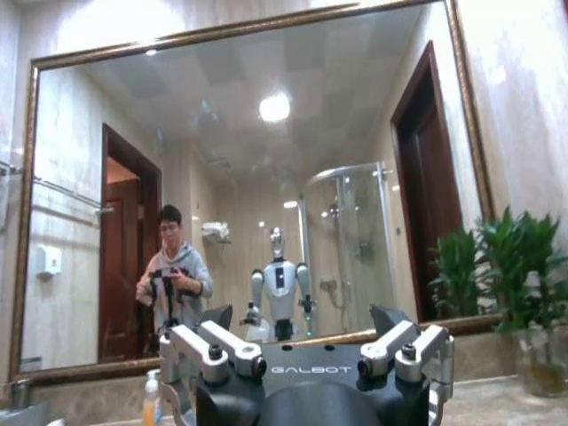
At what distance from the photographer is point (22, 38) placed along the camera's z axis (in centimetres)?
142.2

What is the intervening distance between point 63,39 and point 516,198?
2.03 m

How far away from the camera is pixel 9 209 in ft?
4.19

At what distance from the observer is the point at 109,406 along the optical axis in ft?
3.66

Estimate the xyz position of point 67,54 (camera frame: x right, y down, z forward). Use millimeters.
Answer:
(-1038, -570, 1344)

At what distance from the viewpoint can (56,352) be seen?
1.46 m

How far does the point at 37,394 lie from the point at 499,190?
1.89 m

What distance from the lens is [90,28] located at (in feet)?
4.56

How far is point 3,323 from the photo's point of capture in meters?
1.26

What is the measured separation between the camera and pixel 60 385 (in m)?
1.14

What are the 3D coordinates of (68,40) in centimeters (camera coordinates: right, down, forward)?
(-106.7, -64.2, 139.3)

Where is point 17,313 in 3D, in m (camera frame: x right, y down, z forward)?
(-1.172, 0.317, 1.238)

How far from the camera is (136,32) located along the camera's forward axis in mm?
1357

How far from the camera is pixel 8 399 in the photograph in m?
1.08
